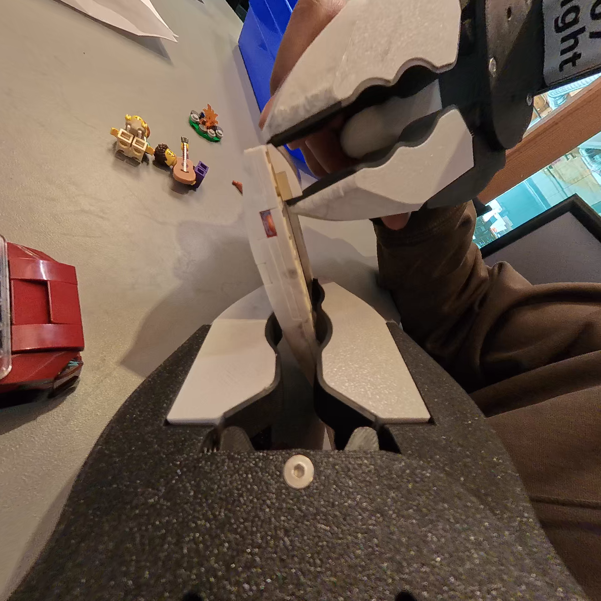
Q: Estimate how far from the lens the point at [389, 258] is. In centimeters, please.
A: I'd say 29.1 cm.
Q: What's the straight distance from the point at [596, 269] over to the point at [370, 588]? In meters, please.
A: Roughly 0.753 m.
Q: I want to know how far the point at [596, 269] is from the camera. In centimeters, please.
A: Looks like 50.4 cm.
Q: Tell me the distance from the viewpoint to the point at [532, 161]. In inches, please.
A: It's about 48.6 in away.
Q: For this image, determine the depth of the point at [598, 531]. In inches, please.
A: Roughly 6.3 in from the viewpoint.
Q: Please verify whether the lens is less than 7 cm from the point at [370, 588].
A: Yes.
